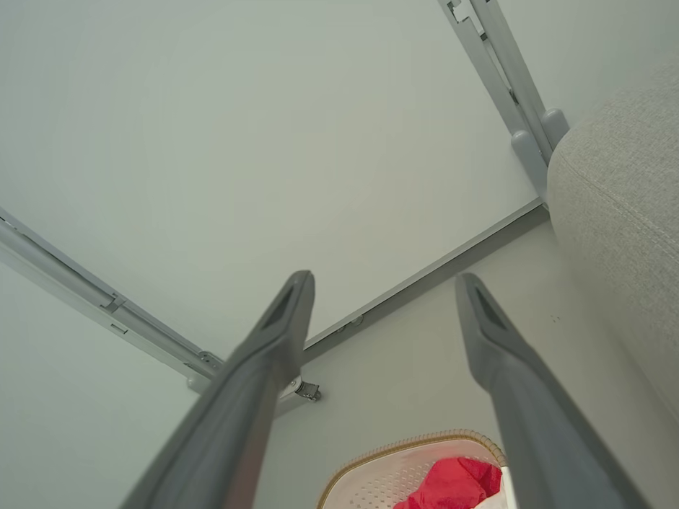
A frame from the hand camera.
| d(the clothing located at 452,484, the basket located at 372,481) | 14.5 cm |
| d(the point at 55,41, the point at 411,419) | 93.7 cm |
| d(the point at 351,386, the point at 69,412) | 55.7 cm |
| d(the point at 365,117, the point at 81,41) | 51.2 cm |
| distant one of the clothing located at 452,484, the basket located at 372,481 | the basket |
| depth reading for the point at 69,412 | 67.7 cm |
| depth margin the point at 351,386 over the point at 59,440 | 21.5 cm |
